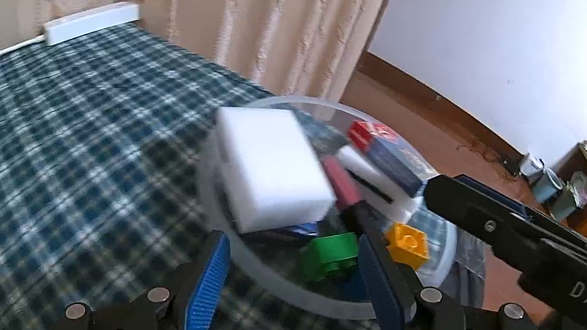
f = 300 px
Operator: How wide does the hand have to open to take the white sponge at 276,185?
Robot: 6.5 cm
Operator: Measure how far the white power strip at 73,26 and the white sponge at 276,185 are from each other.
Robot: 42.5 cm
